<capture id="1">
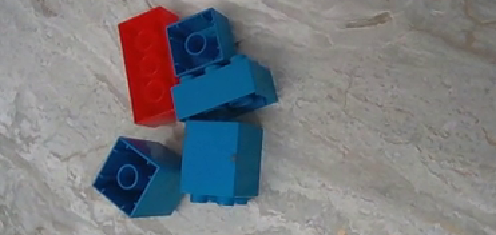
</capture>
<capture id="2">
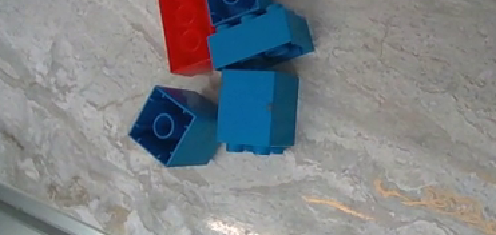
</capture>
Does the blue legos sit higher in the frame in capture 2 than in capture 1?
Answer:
yes
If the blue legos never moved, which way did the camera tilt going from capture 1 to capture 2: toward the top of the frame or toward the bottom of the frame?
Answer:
toward the bottom of the frame
